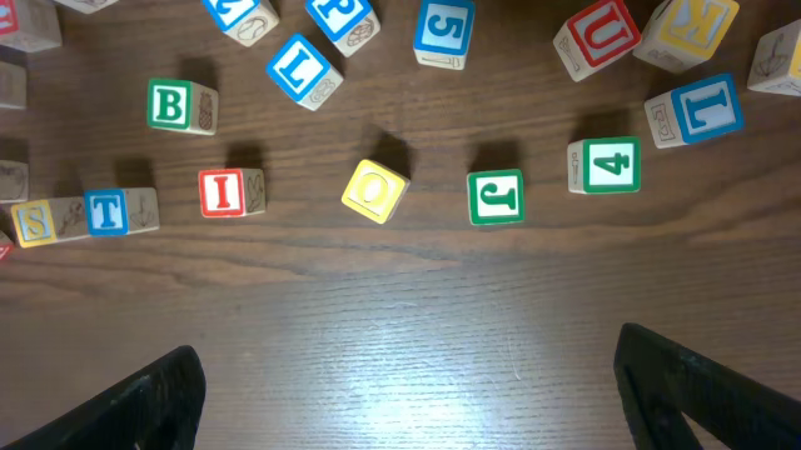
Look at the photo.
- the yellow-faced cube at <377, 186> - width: 31 mm
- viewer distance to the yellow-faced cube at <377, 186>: 239 mm
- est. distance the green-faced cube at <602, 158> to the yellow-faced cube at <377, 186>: 126 mm
